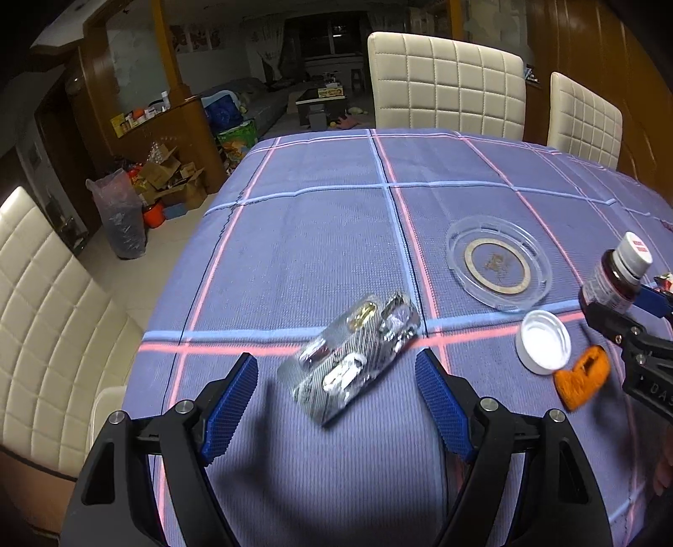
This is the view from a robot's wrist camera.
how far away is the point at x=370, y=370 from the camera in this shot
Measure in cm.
11.4 cm, roughly.

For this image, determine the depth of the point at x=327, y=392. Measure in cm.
Estimated at 10.6 cm.

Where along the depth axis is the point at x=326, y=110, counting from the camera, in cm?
Maybe 252.8 cm.

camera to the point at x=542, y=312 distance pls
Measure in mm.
It's about 124 mm away.

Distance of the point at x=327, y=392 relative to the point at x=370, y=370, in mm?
It's about 23 mm.

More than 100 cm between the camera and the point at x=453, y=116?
Nope.

